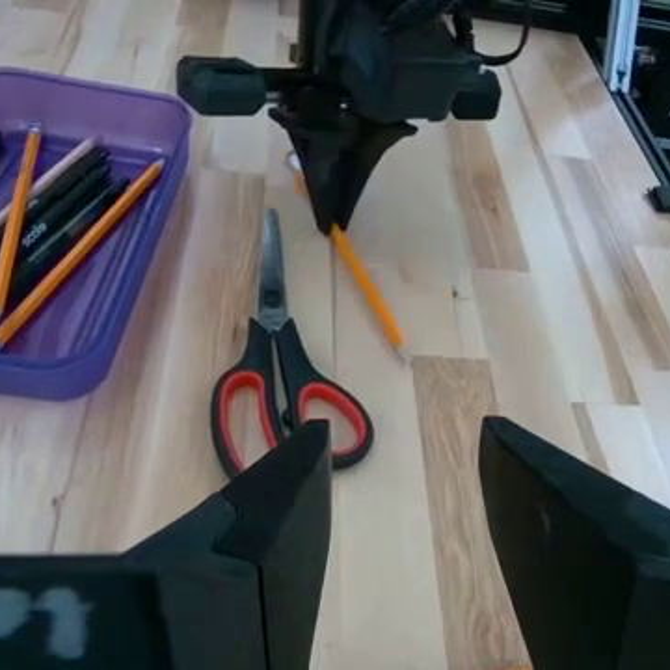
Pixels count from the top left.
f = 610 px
Q1. If the scissors at (272, 335) were pushed toward the right edge of the photo, would it get horizontally farther from the pencil at (8, 328)?
A1. yes

Q2. With zero at the image's left edge, would a horizontal ruler reading at the pencil at (8, 328) exceed one at the scissors at (272, 335)?
A2. no

